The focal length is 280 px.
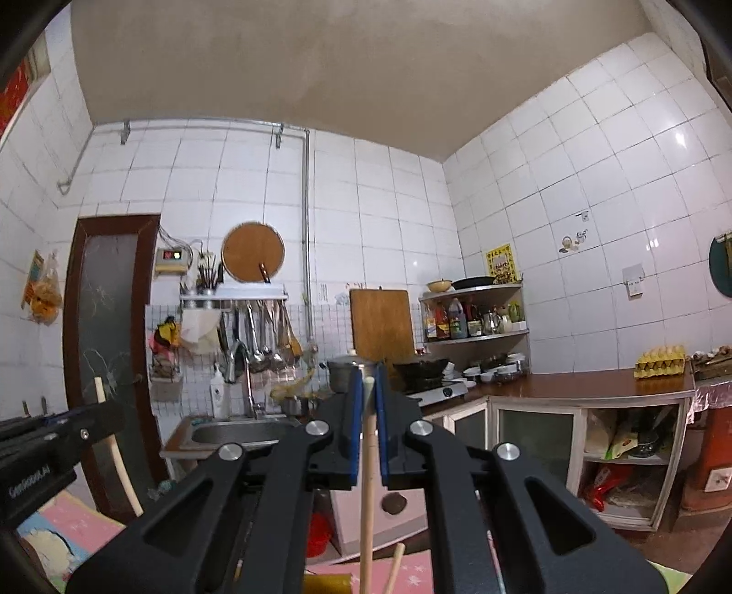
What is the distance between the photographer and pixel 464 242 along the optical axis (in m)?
2.274

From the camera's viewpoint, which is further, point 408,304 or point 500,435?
point 408,304

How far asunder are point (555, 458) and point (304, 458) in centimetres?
143.9

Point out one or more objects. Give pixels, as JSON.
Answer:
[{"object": "holder", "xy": [394, 566]}]

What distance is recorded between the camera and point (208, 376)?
4.171 ft

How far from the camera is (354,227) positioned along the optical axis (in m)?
1.854

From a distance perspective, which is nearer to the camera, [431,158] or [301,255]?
[301,255]

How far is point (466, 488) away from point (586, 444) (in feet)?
4.464

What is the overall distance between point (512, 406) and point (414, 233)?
4.665ft

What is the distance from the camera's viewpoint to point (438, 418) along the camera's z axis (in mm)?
1193

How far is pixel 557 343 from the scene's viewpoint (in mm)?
1503

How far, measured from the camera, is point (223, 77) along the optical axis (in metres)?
1.179

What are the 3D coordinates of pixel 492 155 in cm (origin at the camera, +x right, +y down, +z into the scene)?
(102.4, -117.8, 190.8)

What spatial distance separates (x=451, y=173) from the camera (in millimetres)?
2358

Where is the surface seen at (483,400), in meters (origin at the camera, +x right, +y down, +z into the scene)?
(0.619, 0.530, 1.337)

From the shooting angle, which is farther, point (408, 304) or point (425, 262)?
point (425, 262)

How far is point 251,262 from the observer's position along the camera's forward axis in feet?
4.847

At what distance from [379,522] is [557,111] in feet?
8.897
